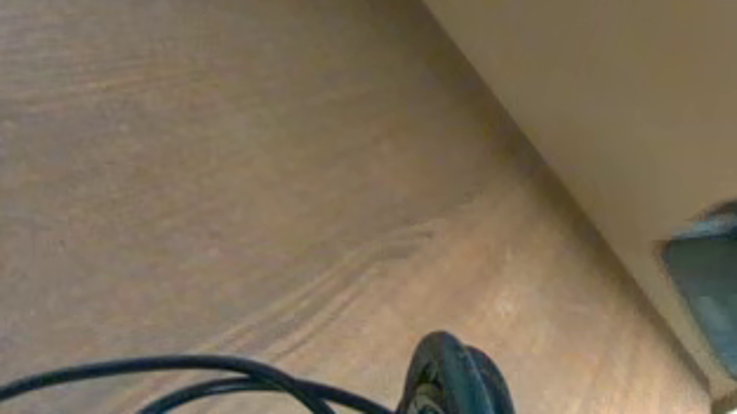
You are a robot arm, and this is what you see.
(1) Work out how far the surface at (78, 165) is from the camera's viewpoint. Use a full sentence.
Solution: From where the picture was taken, the surface at (78, 165) is about 15.8 inches away.
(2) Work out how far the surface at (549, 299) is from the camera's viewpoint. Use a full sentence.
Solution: From where the picture was taken, the surface at (549, 299) is about 27.6 inches away.
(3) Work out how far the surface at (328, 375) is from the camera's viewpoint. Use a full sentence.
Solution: From where the picture was taken, the surface at (328, 375) is about 17.1 inches away.
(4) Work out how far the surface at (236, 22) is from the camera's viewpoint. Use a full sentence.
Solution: From where the picture was taken, the surface at (236, 22) is about 23.2 inches away.
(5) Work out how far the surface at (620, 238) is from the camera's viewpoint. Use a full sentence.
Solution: From where the picture was taken, the surface at (620, 238) is about 35.7 inches away.
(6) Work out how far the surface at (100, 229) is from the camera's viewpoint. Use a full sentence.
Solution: From where the picture was taken, the surface at (100, 229) is about 15.2 inches away.
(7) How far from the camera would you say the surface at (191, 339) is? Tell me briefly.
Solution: The depth at the surface at (191, 339) is 15.1 inches.
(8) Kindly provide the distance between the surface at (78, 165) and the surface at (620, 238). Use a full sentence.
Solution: The estimated distance from the surface at (620, 238) to the surface at (78, 165) is 26.6 inches.
